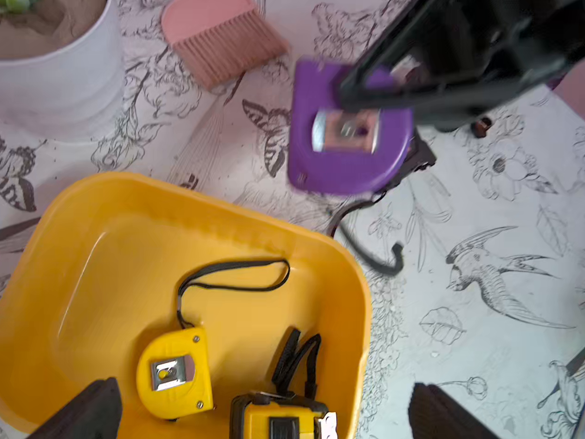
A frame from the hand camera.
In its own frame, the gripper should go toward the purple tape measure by 42 mm right and 37 mm up.
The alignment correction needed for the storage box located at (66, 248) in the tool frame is 156 mm left and 36 mm down.
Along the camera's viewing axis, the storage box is 240 mm out.
